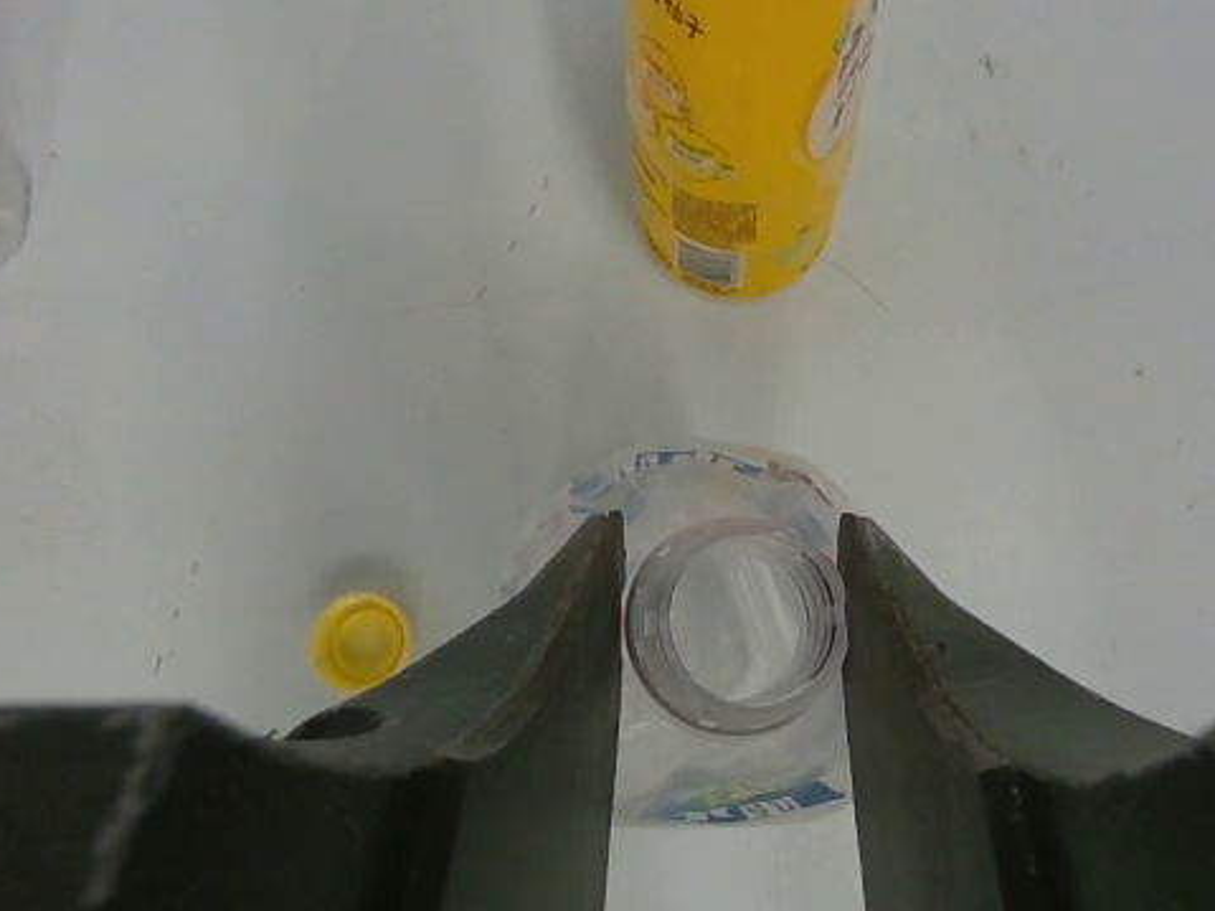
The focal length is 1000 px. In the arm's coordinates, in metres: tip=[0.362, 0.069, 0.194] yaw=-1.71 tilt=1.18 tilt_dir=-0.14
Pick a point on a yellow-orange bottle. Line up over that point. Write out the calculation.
Yellow-orange bottle: at (759, 57)
Where the gripper would land: (733, 542)
Offset right in the image ≈ 0.005 m
Offset up in the image ≈ 0.114 m
Image right, in the arm's axes = (cos(yaw), sin(yaw)) = (cos(-1.71), sin(-1.71)) = (-0.139, -0.990)
Image up, in the arm's axes = (-sin(yaw), cos(yaw)) = (0.990, -0.139)
Move = offset right · image right + offset up · image up = 0.005 · (-0.139, -0.990) + 0.114 · (0.990, -0.139) = (0.112, -0.021) m
New position = tip + move = (0.362, 0.069) + (0.112, -0.021) = (0.474, 0.048) m
Distance to move = √(0.112² + (-0.021)²) = 0.114 m
Lined up to begin with (within 0.02 m)? 0.114 ≥ 0.02, so no
